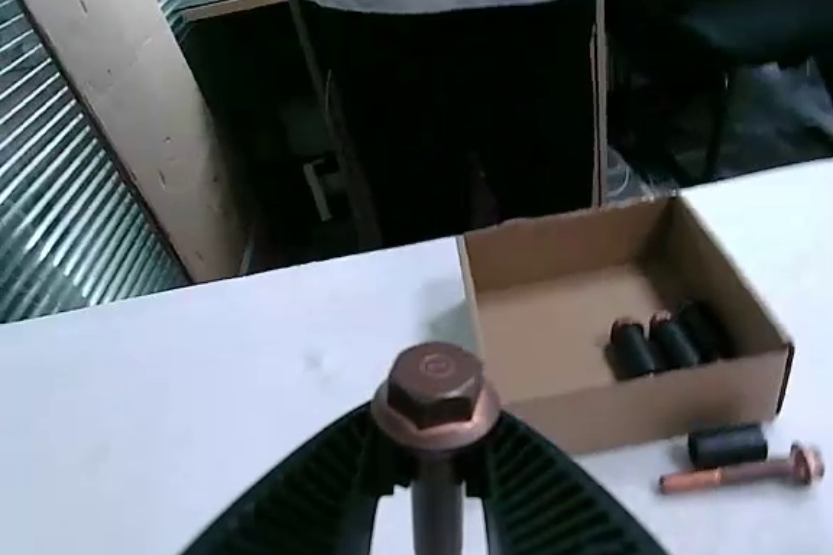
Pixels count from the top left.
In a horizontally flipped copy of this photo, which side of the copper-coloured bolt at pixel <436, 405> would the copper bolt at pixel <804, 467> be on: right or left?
left
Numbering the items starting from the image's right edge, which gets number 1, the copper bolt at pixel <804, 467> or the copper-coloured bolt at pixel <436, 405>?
the copper bolt
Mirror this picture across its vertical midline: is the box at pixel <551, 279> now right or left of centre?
left
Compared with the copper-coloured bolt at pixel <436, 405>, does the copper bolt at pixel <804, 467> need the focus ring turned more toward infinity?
yes
